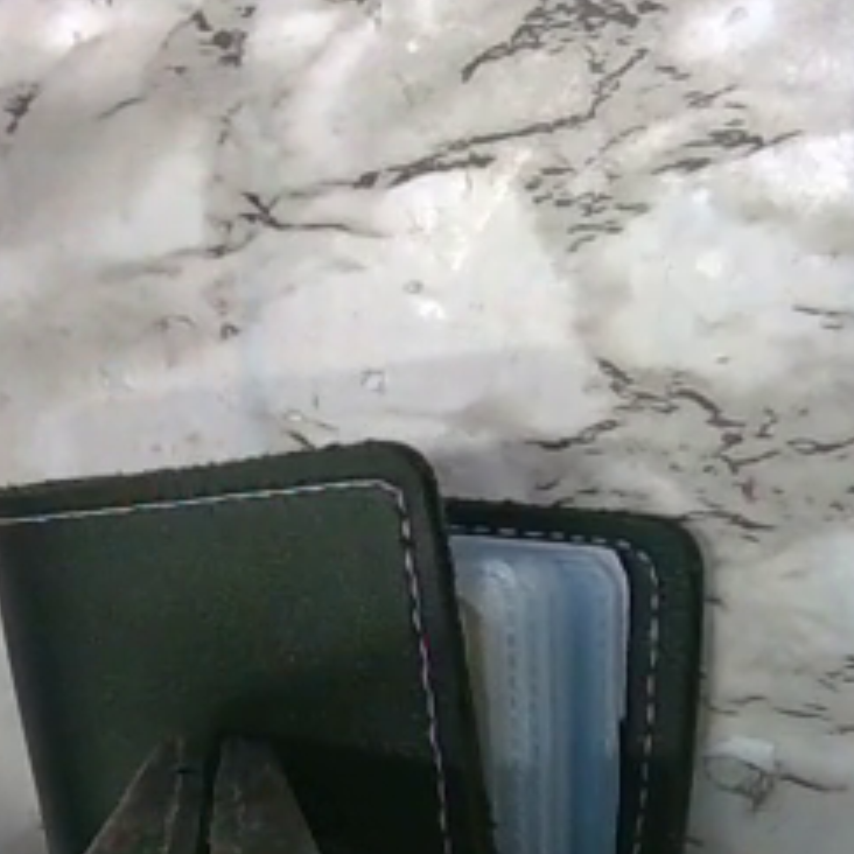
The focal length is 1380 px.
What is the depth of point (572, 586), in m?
0.135
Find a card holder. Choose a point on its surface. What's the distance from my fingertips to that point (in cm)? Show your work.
Where the fingertips would meet: at (226, 781), depth ≈ 14.9 cm
Card holder: at (264, 600), depth ≈ 14.2 cm
Forward = object depth − fingertip depth = 14.2 − 14.9 = -0.7 cm
Right of the fingertips ≈ 0.4 cm
Down from the fingertips ≈ -2.0 cm
Distance = √(forward² + right² + down²) = √((-0.7)² + 0.4² + (-2.0)²) = 2.2 cm
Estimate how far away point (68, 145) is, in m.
0.176
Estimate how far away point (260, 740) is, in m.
0.148
